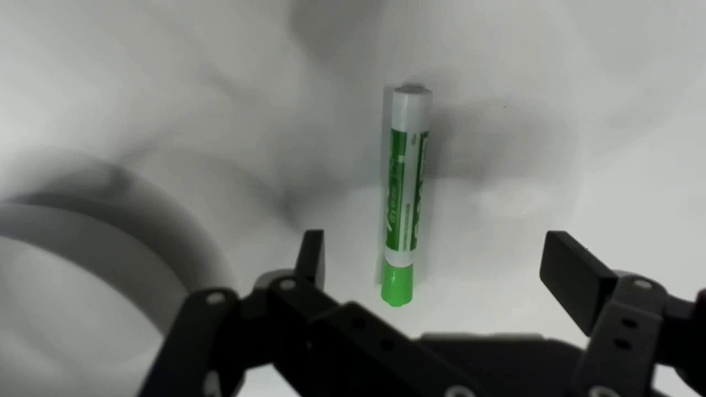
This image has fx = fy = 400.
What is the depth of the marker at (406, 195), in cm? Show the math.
Actual size ≈ 1.7 cm
Edge pixels: (386, 194), (421, 196)
Size in pixels = sqrt((421 - 386)^2 + (196 - 194)^2) = 35 px
Depth = focal length * actual size / size in pixels = 400 * 1.7 / 35 = 19.4 cm
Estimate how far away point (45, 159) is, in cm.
20.8
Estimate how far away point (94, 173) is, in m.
0.211
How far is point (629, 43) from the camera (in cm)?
18.6
